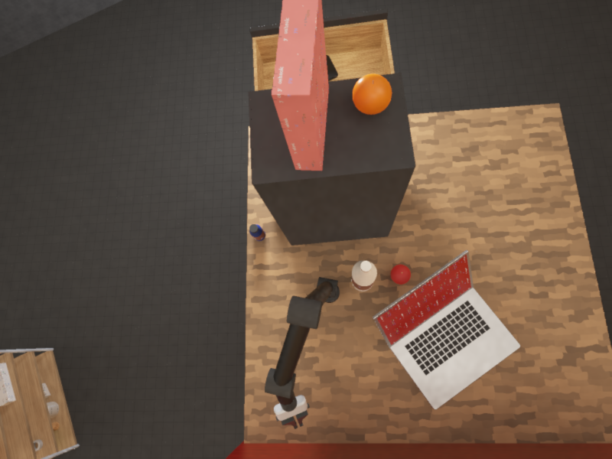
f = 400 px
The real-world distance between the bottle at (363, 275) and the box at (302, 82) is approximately 0.70 m.
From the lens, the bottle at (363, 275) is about 1.18 m away.
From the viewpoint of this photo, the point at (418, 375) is 1.30 m away.
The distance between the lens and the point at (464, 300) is 1.35 m.
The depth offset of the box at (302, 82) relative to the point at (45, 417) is -1.37 m.
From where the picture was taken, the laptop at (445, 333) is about 1.32 m away.
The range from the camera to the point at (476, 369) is 1.29 m.
